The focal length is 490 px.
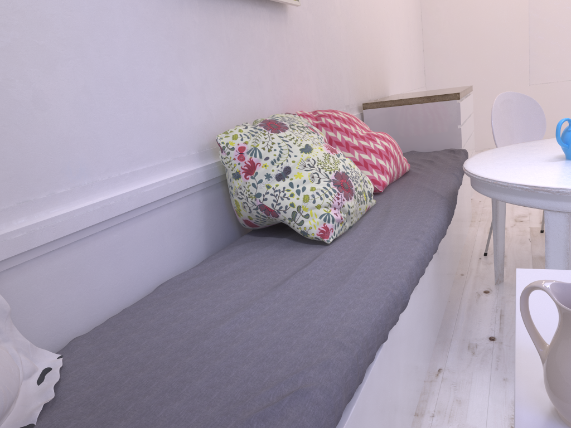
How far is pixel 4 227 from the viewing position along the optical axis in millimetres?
1097

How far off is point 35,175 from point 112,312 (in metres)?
0.44

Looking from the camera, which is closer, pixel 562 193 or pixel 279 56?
pixel 562 193

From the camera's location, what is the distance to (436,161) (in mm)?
2911

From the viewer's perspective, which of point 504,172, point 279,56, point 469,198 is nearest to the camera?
point 504,172

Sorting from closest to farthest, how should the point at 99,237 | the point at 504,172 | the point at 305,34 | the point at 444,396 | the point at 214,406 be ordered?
the point at 214,406 < the point at 99,237 < the point at 444,396 < the point at 504,172 < the point at 305,34

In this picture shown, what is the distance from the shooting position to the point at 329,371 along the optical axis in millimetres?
927

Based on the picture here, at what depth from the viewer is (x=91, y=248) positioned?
4.37 feet

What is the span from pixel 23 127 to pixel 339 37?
2.45m

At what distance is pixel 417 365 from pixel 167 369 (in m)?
0.86

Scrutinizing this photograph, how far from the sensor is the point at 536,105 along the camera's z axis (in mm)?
2686

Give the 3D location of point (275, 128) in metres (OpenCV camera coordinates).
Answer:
(-0.04, -0.32, 1.82)

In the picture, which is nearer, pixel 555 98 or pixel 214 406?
pixel 214 406

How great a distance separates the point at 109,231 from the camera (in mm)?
1390

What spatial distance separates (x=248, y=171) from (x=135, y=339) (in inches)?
29.5

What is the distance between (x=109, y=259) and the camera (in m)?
1.39

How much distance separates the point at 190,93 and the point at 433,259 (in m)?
1.08

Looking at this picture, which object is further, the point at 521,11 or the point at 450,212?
the point at 521,11

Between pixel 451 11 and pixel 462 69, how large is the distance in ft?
2.22

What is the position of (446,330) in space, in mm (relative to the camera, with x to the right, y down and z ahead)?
(640, 462, 1966)

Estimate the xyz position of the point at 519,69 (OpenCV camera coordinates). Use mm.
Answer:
(2686, -1651, 5666)

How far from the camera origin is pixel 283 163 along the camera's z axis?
1.73 m

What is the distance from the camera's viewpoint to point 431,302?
181 cm
